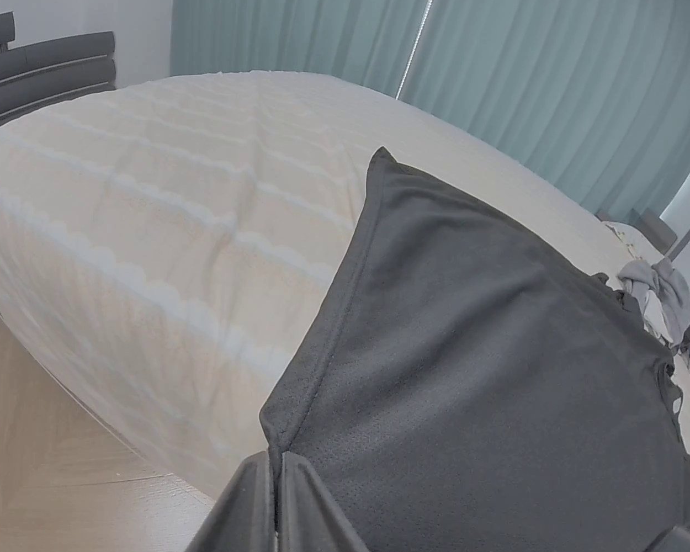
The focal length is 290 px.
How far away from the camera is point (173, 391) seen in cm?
13.7

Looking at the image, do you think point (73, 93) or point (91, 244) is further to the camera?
point (73, 93)

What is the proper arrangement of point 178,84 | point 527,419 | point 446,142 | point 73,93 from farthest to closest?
1. point 73,93
2. point 446,142
3. point 178,84
4. point 527,419

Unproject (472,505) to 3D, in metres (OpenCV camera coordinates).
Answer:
(0.075, 0.115, 0.120)

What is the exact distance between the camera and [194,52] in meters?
1.540

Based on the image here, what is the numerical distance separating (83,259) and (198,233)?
0.084 m

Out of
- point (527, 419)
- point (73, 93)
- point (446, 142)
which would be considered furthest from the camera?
point (73, 93)

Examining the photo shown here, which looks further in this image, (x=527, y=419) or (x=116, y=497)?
(x=116, y=497)

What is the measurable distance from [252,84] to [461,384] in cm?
73.3

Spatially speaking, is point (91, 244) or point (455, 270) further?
point (455, 270)

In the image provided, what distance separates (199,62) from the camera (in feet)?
5.184

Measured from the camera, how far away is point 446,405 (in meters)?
0.148

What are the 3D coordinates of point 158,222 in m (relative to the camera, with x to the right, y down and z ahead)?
(-0.131, -0.043, 0.176)

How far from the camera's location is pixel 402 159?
44.5 centimetres

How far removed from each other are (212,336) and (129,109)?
0.410m

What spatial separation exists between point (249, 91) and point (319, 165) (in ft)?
1.204

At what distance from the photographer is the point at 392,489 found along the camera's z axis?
0.115m

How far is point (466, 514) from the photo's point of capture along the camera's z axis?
0.118 metres

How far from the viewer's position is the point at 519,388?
0.175 m

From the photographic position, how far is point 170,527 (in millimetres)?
288

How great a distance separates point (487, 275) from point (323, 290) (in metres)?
0.166

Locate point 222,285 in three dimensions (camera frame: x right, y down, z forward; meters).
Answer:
(-0.072, 0.005, 0.160)

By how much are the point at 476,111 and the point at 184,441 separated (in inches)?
71.31
